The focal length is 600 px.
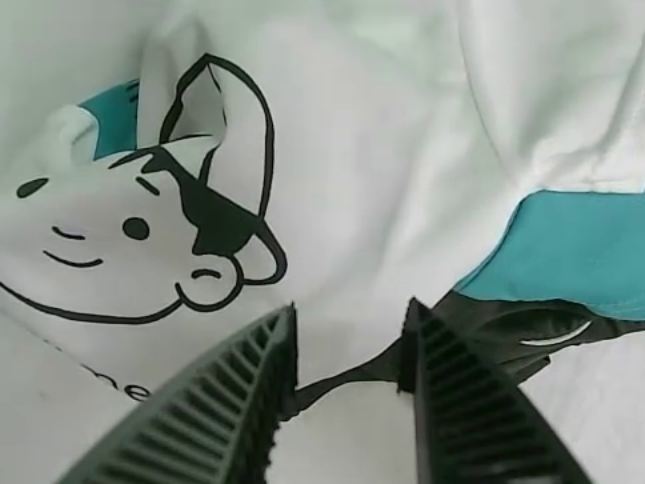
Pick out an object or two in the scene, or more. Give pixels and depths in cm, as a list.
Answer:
- white shirt (344, 132): 19.5 cm

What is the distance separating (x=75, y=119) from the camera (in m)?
0.29

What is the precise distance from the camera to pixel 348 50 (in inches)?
8.07

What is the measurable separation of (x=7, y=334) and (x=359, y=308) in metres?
0.23

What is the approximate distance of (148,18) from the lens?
30.9cm

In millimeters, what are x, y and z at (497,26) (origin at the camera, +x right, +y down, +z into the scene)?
(62, -77, 210)

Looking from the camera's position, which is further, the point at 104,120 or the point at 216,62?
the point at 104,120

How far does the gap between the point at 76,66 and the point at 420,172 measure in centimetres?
21.8

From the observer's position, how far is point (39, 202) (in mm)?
202

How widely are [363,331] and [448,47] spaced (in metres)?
0.10

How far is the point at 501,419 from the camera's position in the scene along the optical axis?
0.09 metres

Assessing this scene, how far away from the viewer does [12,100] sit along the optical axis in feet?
1.08

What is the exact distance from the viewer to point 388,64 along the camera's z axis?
206 mm

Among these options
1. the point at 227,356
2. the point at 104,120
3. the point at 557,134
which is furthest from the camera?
the point at 104,120

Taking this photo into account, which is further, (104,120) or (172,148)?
(104,120)

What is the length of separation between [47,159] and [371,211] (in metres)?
0.16

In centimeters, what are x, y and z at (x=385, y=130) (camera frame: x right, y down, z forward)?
(2.1, -3.7, 19.7)

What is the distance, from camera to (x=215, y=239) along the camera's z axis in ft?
0.65
